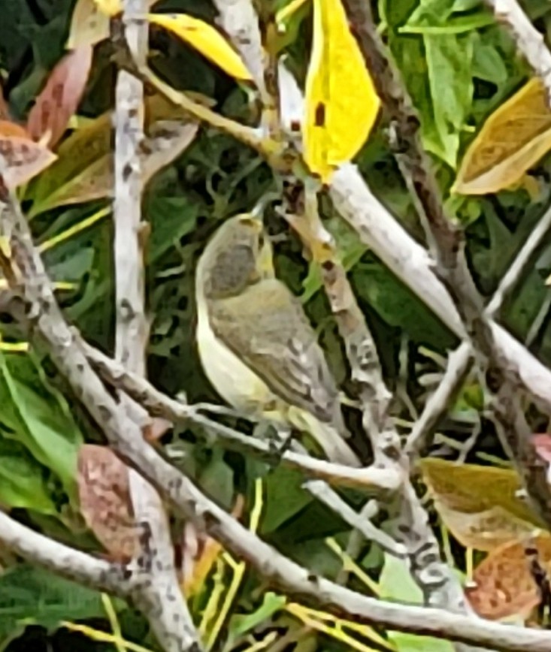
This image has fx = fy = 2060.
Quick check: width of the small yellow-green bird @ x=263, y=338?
5.1 cm
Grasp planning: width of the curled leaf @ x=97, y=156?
2.9 cm
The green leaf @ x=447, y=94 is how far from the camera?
80.7 cm
